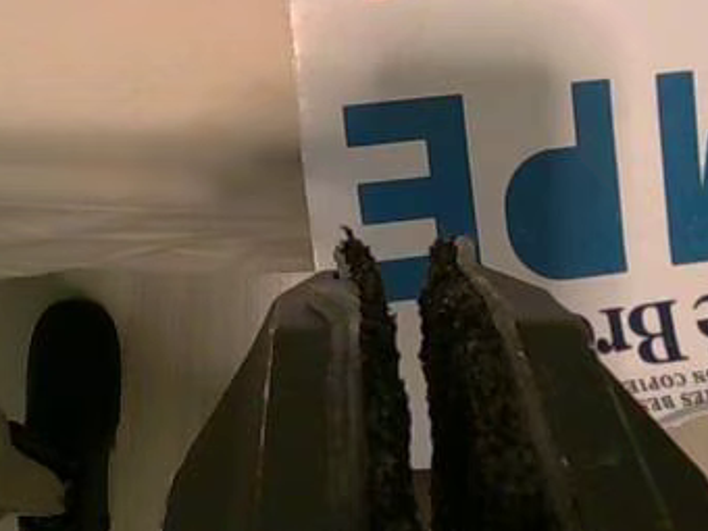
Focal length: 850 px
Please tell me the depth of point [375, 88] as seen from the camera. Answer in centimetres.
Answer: ~16.5 cm.
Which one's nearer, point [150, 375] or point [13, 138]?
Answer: Point [13, 138].
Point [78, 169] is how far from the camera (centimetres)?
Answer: ~22.0 cm.
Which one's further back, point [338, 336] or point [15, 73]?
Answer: Point [15, 73].
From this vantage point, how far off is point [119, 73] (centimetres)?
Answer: ~20.0 cm.
